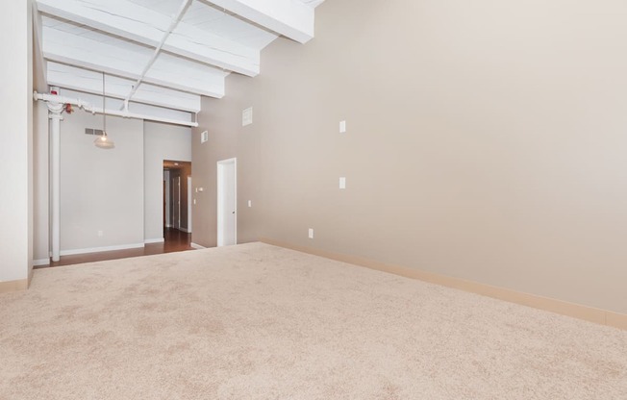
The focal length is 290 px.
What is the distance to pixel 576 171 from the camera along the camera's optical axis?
2133 mm

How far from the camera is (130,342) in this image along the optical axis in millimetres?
1720

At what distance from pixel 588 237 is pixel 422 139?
151 cm

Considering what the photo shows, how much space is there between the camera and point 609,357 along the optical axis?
162cm

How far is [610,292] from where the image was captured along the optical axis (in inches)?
80.0

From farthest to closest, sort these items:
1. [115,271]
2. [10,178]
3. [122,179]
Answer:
[122,179], [115,271], [10,178]

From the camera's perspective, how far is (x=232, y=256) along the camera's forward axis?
4043 millimetres

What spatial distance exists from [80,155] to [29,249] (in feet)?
18.1

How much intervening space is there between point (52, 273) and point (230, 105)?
4433 mm

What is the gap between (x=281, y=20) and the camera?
3.79 meters

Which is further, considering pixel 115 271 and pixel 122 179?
pixel 122 179

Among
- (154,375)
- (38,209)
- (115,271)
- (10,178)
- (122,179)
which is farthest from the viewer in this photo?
(122,179)

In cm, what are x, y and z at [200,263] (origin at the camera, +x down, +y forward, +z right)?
(79, 361, -139)

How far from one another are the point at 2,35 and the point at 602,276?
17.0ft

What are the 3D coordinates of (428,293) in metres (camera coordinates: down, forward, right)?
(0.84, 2.63, 1.03)

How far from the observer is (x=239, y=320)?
6.70 feet

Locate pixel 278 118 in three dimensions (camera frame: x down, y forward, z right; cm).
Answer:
(-135, 489, -59)

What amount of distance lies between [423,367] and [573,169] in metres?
1.84

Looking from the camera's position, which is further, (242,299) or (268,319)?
(242,299)

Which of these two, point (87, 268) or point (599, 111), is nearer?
point (599, 111)

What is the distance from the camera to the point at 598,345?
5.73 feet

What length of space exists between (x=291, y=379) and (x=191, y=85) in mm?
6363

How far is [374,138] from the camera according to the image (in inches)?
135
